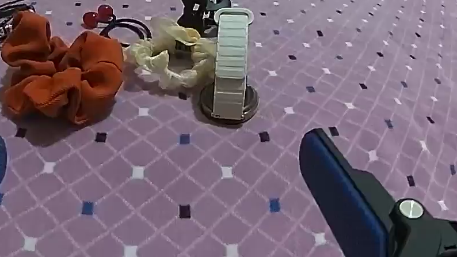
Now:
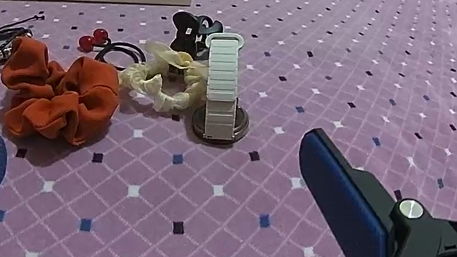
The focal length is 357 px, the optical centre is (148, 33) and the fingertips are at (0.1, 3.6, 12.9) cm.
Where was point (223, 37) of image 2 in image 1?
[232, 12]
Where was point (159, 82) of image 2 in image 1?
[165, 58]
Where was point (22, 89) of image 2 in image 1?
[22, 65]
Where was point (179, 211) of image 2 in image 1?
[185, 193]
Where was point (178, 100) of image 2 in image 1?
[185, 78]
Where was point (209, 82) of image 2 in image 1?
[217, 59]
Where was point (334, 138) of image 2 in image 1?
[344, 122]
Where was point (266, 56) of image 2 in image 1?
[275, 34]
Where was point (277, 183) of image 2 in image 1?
[287, 165]
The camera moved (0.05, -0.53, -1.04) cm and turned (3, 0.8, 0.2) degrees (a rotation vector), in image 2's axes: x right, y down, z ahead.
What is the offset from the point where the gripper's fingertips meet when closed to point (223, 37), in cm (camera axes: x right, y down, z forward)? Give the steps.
Match in image 1: (232, 12)
Lens distortion: small
With the camera's turn undone = (232, 12) rotated by (-3, -0.8, -0.2) degrees = (227, 30)
Shift in y = 30 − 37 = -7 px, too small to triangulate
Estimated depth ≈ 26.6 cm
Right of the camera = (x − centre x) × depth / focal length = (223 − 148) × 26.6 / 357 = 5.6 cm
Down from the camera = (y − centre y) × depth / focal length = (37 − 33) × 26.6 / 357 = 0.3 cm
From the fingertips = (right, down, depth) − fingertips = (5.6, 0.3, 26.6) − (0.1, 3.6, 12.9) = (5.5, -3.3, 13.7) cm
Between the fingers? no
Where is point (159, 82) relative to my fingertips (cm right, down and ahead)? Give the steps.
Match in image 1: (165, 58)
Lens distortion: small
With the camera's turn undone = (165, 58) rotated by (-3, -0.8, -0.2) degrees = (160, 77)
Shift in y = 77 − 82 = -5 px, too small to triangulate
Estimated depth ≈ 26.7 cm
Right of the camera = (x − centre x) × depth / focal length = (159 − 148) × 26.7 / 357 = 0.8 cm
Down from the camera = (y − centre y) × depth / focal length = (82 − 33) × 26.7 / 357 = 3.7 cm
From the fingertips = (right, down, depth) − fingertips = (0.8, 3.7, 26.7) − (0.1, 3.6, 12.9) = (0.7, 0.1, 13.8) cm
Between the fingers? no
